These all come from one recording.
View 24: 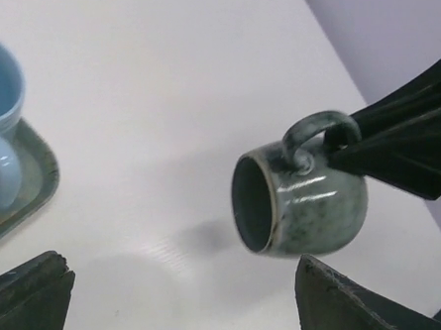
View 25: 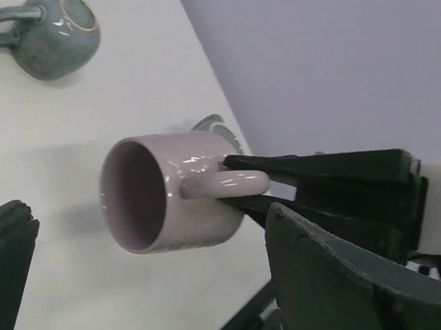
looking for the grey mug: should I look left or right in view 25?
left
